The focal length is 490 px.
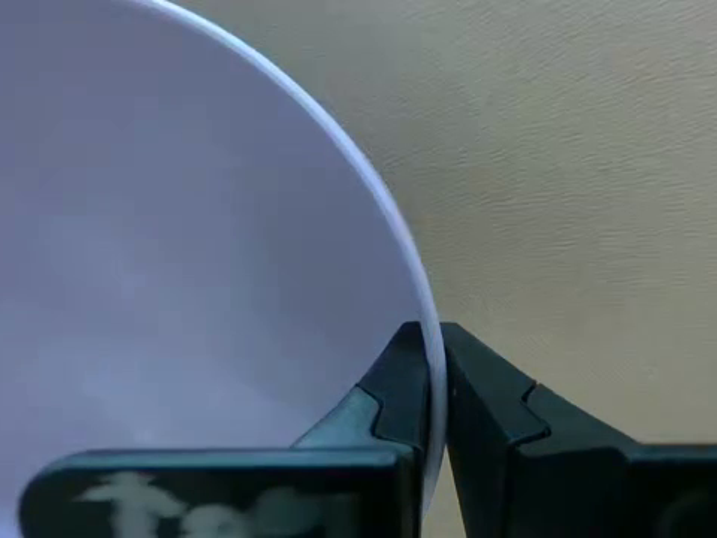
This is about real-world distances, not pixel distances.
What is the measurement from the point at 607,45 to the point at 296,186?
0.357 ft

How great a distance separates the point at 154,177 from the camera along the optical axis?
121 mm

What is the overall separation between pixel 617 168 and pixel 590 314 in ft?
0.166

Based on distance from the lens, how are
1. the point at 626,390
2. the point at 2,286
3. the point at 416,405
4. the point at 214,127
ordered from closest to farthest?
the point at 416,405, the point at 214,127, the point at 2,286, the point at 626,390

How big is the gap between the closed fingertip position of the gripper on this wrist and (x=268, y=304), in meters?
0.047

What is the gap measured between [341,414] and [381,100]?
4.93 inches

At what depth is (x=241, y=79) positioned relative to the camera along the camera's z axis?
0.105 meters

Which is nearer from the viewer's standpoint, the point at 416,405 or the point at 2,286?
the point at 416,405

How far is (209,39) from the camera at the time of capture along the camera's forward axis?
10.3 cm

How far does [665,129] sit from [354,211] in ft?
0.355

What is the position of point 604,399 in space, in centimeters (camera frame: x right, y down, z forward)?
(8.9, 4.7, 16.9)

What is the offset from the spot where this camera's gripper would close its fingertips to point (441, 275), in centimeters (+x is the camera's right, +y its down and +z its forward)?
(1.1, -1.5, 6.5)

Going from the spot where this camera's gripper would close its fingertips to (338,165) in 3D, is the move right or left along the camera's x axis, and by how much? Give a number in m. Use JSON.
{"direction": "left", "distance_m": 0.023}

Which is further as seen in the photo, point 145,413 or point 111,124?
point 145,413

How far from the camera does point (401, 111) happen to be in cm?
16.4

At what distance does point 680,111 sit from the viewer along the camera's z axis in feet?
0.468

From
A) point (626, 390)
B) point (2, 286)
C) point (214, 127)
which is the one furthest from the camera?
point (626, 390)

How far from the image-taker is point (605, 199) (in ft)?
0.505

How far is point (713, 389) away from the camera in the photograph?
0.159m

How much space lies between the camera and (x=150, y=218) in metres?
0.127

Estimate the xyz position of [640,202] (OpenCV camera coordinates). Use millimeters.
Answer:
(92, -22, 152)

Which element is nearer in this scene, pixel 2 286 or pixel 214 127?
pixel 214 127

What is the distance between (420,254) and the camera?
0.174m

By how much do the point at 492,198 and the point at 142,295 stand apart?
0.112m

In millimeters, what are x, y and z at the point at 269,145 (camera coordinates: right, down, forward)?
(-20, -27, 110)

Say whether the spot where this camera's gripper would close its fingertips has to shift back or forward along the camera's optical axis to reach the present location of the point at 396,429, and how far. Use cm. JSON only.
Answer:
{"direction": "back", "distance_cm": 4.6}

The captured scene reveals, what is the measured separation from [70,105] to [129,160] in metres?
0.017
